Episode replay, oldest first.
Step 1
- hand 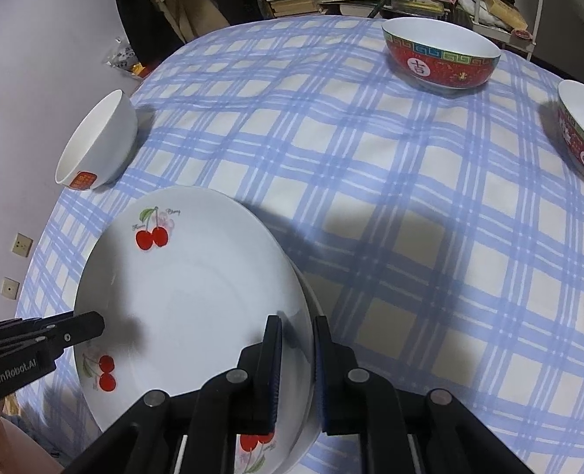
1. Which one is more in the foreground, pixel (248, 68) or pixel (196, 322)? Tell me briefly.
Pretty sure it's pixel (196, 322).
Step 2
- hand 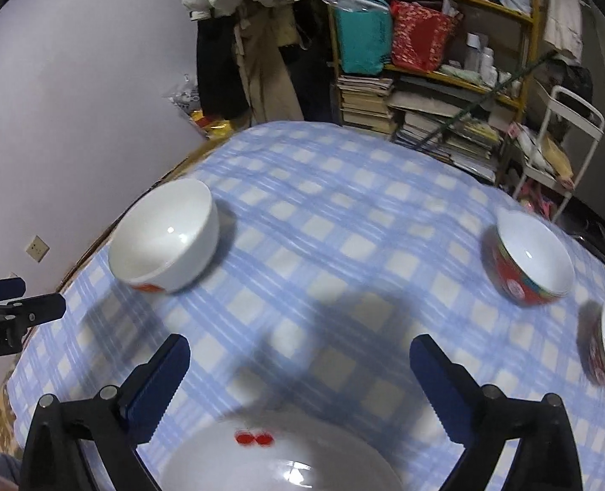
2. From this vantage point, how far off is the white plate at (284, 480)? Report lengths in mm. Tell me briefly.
About 139 millimeters.
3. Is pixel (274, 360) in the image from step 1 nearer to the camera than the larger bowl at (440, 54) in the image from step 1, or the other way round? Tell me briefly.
Pretty sure it's pixel (274, 360) in the image from step 1.
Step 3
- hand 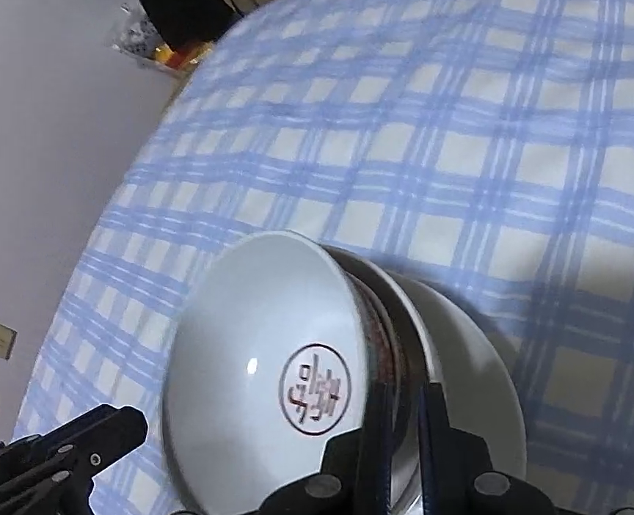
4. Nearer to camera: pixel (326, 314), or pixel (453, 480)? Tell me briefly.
It looks like pixel (453, 480) is nearer.
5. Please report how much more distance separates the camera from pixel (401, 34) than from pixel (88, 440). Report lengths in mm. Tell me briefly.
Estimated 193 millimeters.
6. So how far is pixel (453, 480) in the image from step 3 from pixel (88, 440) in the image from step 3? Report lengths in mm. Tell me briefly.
About 153 millimeters apart.
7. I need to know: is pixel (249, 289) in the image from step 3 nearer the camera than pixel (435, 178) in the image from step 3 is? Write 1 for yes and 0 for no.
1
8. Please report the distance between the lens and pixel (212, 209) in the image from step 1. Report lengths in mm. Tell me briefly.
148 millimeters or so.
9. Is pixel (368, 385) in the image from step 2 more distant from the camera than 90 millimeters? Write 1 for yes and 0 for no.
1
